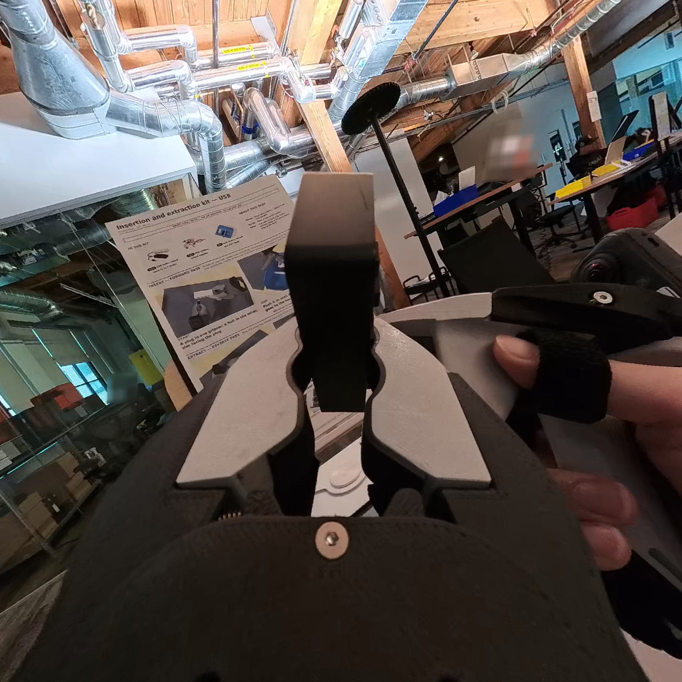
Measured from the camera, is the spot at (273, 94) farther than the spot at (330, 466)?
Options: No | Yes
Yes
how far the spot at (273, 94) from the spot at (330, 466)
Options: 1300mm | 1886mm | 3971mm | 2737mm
3971mm
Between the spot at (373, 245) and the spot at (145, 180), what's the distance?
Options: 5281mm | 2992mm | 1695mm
2992mm
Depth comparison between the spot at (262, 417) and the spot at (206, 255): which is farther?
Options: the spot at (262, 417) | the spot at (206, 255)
the spot at (206, 255)
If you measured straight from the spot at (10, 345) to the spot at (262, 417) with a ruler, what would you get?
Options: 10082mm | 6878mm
6878mm
